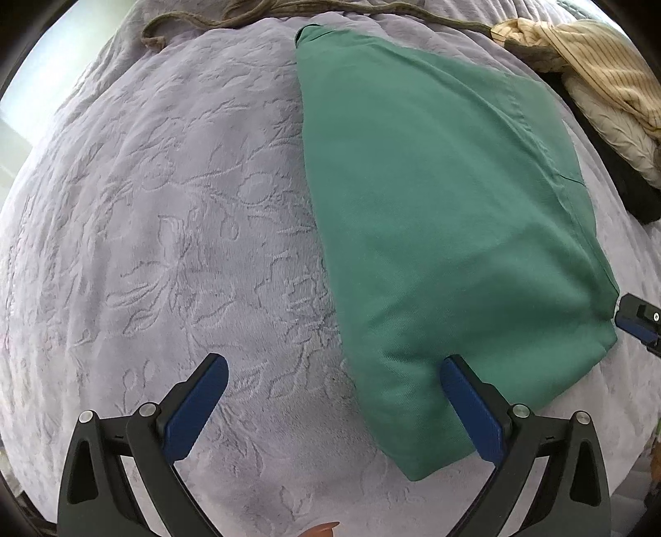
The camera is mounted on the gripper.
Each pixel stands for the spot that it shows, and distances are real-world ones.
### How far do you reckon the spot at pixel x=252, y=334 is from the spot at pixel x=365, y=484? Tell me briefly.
Looks like 12.1 cm.

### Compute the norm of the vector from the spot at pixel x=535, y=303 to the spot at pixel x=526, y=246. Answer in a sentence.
My estimate is 3.2 cm.

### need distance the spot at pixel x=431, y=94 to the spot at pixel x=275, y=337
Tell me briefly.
Around 19.0 cm, point to point.

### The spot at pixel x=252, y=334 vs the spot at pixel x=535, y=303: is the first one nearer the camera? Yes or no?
no

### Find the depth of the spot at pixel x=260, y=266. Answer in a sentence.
It's roughly 15.3 cm from the lens.

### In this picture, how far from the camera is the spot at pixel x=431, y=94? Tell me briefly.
Close to 13.1 cm.

